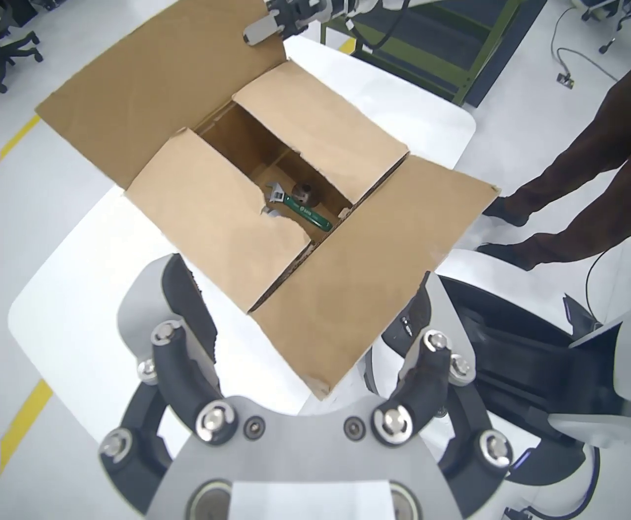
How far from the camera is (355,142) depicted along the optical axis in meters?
0.317

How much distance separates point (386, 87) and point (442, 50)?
590 millimetres

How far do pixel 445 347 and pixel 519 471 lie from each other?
0.843 m

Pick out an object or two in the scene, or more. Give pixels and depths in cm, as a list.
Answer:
- green-handled wrench [300, 210]: 45.8 cm

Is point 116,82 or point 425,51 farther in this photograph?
point 425,51

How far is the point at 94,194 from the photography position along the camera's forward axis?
122.9 centimetres

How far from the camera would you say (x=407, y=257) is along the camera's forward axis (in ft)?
0.860

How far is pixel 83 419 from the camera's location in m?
0.376

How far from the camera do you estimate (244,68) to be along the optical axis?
0.325m

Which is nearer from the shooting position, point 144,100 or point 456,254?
point 144,100

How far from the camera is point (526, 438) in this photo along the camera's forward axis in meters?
0.547

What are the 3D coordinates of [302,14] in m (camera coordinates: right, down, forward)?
(-0.005, -0.322, 0.283)

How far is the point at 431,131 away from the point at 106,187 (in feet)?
5.128

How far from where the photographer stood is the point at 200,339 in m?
0.096

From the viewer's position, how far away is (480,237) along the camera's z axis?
1.108 m

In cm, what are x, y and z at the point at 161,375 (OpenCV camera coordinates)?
(-4.4, 3.4, 6.8)

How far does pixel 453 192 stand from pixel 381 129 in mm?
133

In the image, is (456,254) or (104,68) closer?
(104,68)
